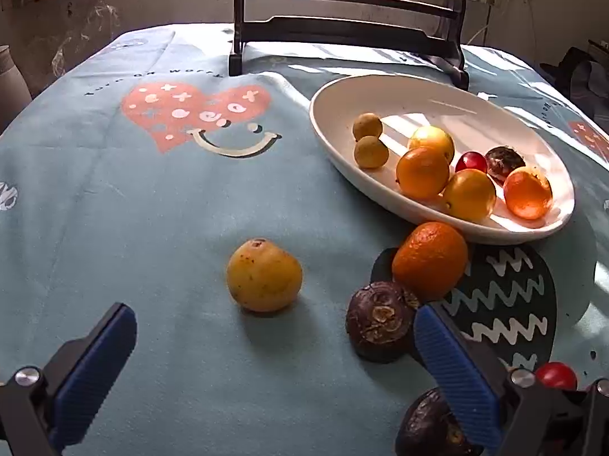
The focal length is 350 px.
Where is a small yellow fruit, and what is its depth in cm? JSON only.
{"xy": [263, 275], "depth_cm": 16.8}
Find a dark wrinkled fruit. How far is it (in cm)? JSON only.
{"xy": [382, 310], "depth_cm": 16.4}
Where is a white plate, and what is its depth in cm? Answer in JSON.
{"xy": [407, 102], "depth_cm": 36.3}
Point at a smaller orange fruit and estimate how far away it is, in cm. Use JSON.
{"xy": [526, 188], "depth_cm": 21.6}
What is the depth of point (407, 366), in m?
0.159
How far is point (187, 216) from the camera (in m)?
0.229
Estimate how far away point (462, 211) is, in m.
0.213
